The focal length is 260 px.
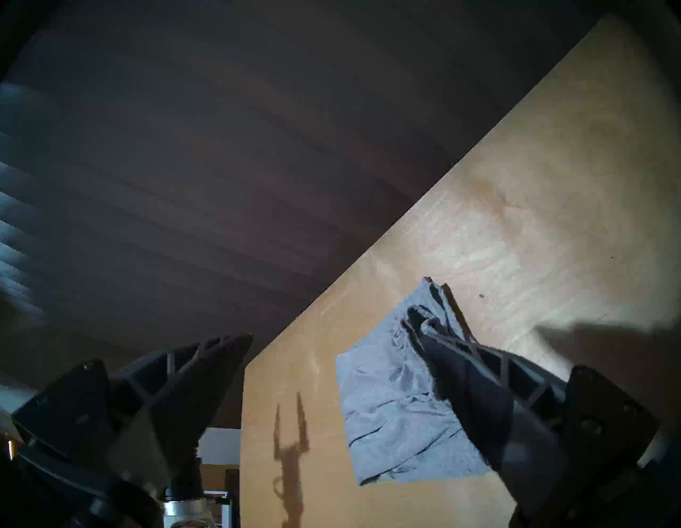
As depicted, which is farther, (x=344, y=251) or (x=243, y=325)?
(x=243, y=325)

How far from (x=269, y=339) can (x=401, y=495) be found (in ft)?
5.501

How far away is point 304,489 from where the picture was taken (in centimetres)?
41.2

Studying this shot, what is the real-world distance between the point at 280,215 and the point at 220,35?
62.7 centimetres

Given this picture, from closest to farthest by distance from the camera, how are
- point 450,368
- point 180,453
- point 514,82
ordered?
point 180,453 → point 450,368 → point 514,82

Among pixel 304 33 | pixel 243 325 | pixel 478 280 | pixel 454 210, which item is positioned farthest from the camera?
pixel 243 325

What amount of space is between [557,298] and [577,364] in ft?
0.199

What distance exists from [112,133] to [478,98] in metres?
1.208

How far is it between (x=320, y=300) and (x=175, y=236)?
2.781 feet

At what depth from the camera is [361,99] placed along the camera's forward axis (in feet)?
2.458

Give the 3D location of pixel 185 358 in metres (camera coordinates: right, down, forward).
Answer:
(-0.046, 0.030, 0.074)

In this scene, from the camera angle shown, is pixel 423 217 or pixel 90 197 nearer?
pixel 423 217

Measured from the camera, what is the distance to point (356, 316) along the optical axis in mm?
449

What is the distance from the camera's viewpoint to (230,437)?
1.406 meters

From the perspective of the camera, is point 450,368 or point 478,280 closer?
point 450,368

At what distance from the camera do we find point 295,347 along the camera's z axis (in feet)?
1.961

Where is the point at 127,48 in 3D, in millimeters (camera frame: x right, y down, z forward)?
(-584, -595, 533)

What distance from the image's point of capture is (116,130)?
2.299 ft

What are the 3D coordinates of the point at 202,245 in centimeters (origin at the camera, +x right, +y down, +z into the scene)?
(-59.9, -7.1, 111.8)

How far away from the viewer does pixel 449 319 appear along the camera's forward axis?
0.284 meters

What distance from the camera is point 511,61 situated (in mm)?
663

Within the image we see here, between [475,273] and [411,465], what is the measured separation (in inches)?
9.10

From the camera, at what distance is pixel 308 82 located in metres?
0.697
